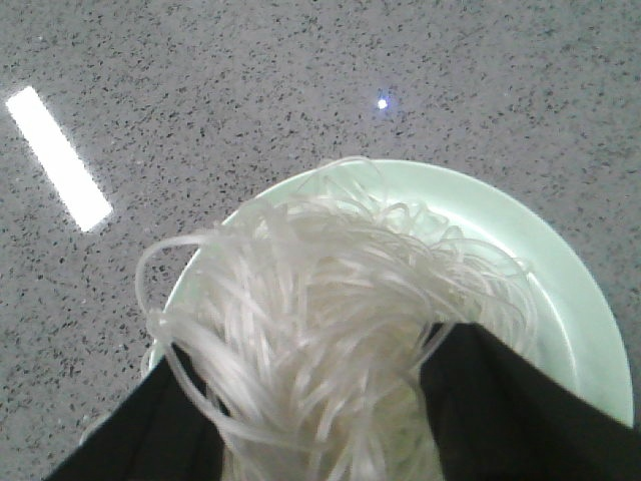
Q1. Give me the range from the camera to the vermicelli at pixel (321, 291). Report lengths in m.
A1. Seen from the camera, the vermicelli at pixel (321, 291) lies at a depth of 0.123 metres.

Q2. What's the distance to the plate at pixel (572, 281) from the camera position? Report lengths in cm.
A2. The plate at pixel (572, 281) has a depth from the camera of 19.9 centimetres.

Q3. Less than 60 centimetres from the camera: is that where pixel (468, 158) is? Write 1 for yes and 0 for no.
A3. 1

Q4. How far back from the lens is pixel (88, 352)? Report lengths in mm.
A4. Pixel (88, 352) has a depth from the camera of 236 millimetres.

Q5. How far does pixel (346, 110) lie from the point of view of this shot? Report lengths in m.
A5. From the lens, pixel (346, 110) is about 0.270 metres away.

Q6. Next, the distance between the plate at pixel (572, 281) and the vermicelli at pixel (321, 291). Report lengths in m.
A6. The distance separating the plate at pixel (572, 281) and the vermicelli at pixel (321, 291) is roughly 0.126 metres.

